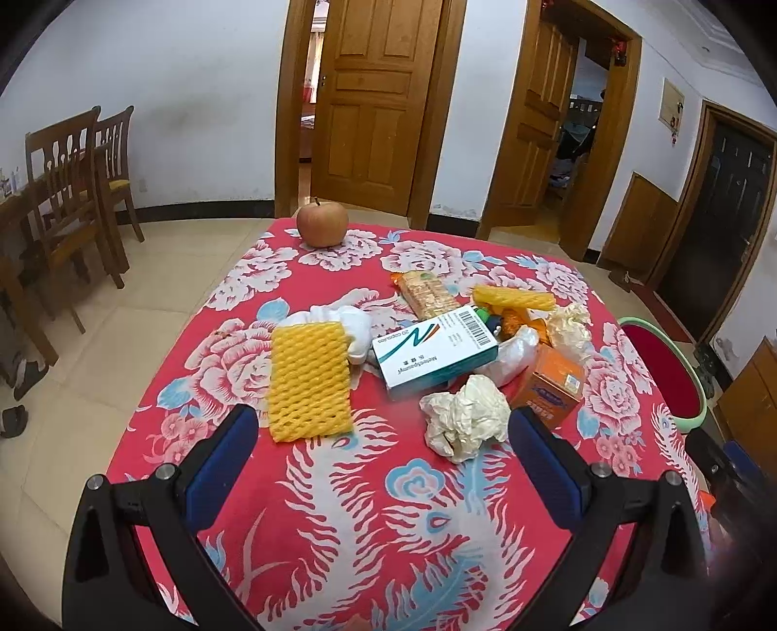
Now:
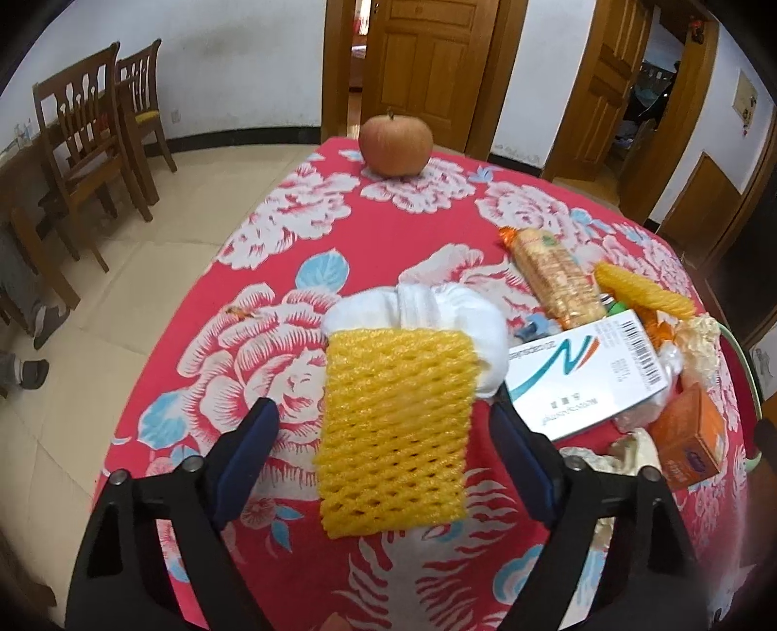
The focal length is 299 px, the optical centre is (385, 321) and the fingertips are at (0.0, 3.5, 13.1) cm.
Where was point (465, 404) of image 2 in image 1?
[342, 358]
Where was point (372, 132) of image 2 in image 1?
[304, 216]
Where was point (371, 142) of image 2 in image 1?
[303, 224]
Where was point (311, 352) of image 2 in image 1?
[266, 352]
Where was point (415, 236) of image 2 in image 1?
[332, 286]
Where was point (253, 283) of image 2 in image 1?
[230, 318]
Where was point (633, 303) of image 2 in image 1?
[494, 306]
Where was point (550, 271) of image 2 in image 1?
[421, 295]
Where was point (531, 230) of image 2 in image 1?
[413, 271]
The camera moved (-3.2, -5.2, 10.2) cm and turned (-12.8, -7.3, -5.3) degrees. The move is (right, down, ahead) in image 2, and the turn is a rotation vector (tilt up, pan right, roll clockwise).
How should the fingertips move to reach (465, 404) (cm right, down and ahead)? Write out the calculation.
Match in image 1: (342, 358)
Lens distortion: small
With the camera's turn undone = (342, 358) rotated by (12.8, 7.3, 5.3) degrees = (380, 289)
Disparity in y = 289 − 404 = -115 px
Pixels from centre = 289 − 321 = -32 px
Depth = (focal length × move down − pixels from centre × move ahead) / disparity = (299 × (-5.2) − (-32) × 10.2) / (-115) = (-1554.8 − (-326.4)) / (-115) = -1228.4 / (-115) = 10.7 cm
Right of the camera ≈ 3.0 cm
Down from the camera ≈ 3.1 cm
From the fingertips = (right, down, depth) − fingertips = (3.0, 3.1, 10.7) − (0.0, 3.5, 13.1) = (3.0, -0.4, -2.4) cm
Between the fingers? maybe
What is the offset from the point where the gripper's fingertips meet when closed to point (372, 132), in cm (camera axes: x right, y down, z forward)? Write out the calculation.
Match in image 1: (304, 216)
Lens distortion: too large to triangulate
Estimated depth ≈ 22.5 cm
Right of the camera ≈ -1.1 cm
Down from the camera ≈ -16.6 cm
From the fingertips = (right, down, depth) − fingertips = (-1.1, -16.6, 22.5) − (0.0, 3.5, 13.1) = (-1.1, -20.1, 9.4) cm
Between the fingers? no
